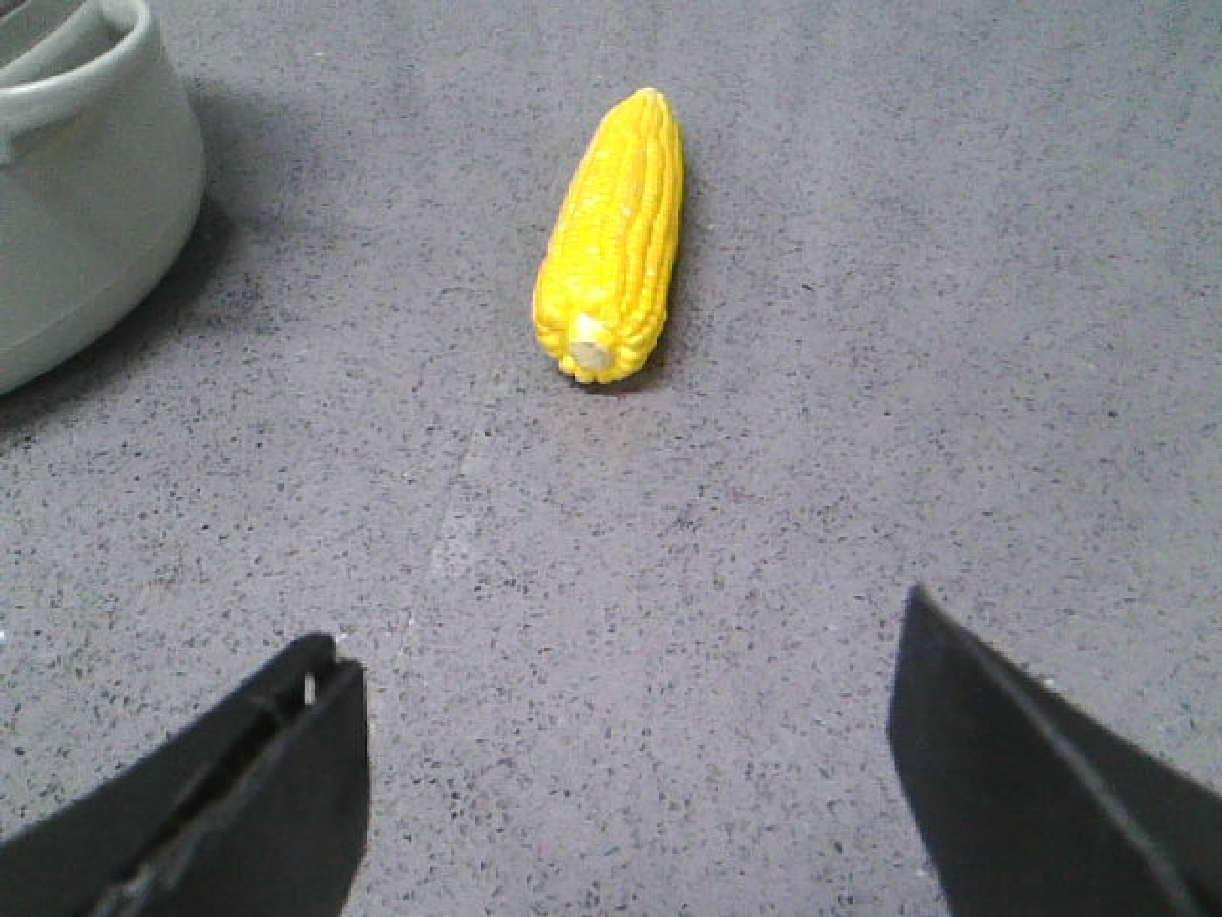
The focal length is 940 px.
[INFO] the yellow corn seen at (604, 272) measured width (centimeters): 4.9
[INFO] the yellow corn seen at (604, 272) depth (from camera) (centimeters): 34.3
